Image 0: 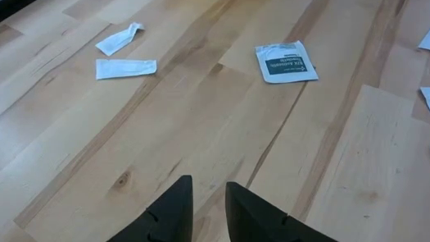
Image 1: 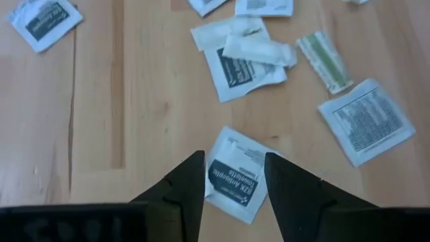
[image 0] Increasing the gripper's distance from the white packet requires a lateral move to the left.
